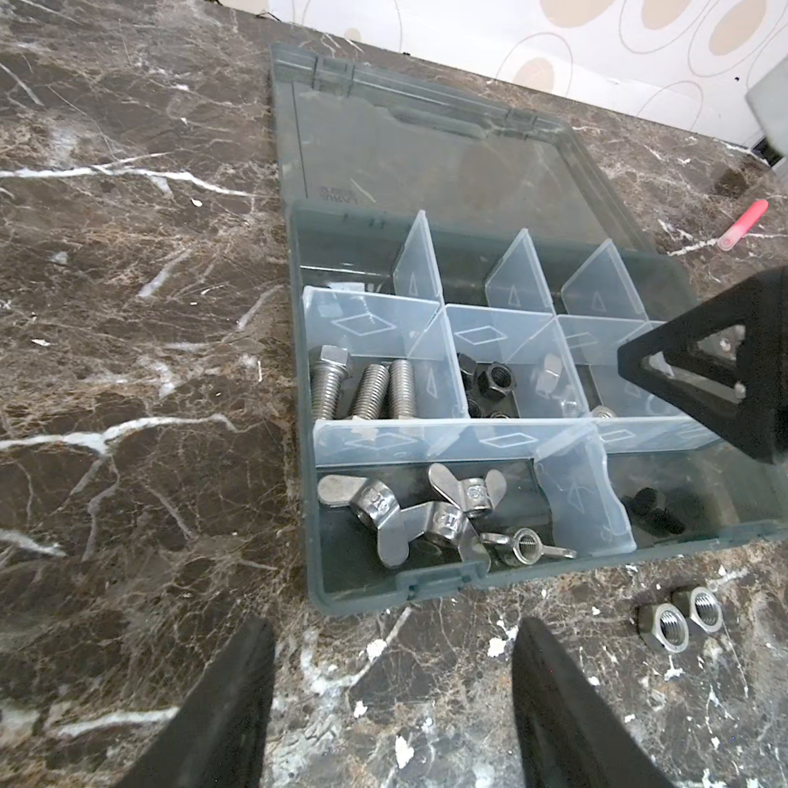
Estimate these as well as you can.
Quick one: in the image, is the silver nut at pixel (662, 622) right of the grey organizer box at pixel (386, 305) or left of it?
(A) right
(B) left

(A)

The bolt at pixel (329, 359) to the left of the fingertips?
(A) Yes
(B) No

(A)

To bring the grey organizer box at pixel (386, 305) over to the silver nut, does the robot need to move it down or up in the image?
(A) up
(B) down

(B)

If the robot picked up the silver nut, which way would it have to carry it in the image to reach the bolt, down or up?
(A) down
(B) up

(B)

